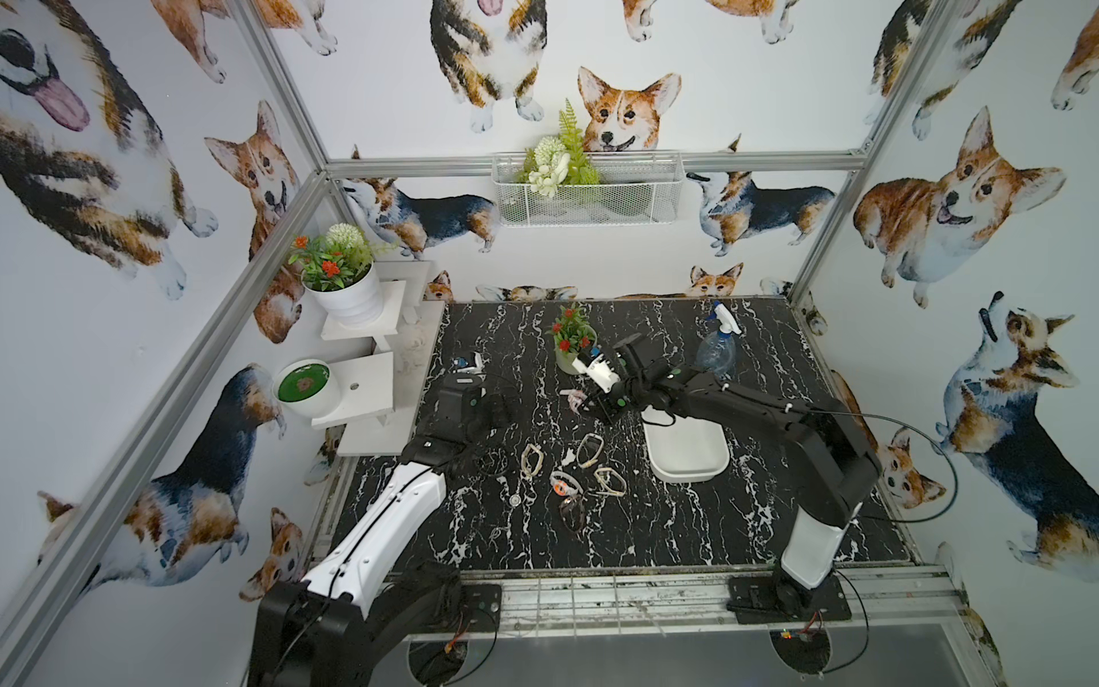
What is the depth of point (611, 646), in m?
0.751
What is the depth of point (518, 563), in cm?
80.6
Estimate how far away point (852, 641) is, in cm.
72.3
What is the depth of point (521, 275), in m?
1.223
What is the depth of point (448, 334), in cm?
117.7
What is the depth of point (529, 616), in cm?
74.8
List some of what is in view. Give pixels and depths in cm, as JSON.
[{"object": "black watch", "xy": [573, 509], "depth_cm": 86.7}, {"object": "beige watch", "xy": [589, 449], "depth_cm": 94.8}, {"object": "beige watch", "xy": [525, 467], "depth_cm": 91.6}, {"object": "orange white watch", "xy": [563, 485], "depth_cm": 86.8}, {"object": "white stepped shelf", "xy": [367, 393], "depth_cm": 86.0}]
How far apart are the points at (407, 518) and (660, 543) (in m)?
0.517
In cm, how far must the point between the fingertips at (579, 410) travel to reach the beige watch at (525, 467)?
17.7
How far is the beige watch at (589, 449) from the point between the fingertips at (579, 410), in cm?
12.2
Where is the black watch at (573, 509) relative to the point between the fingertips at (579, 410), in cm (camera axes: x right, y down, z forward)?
-1.3, 19.9, -1.3
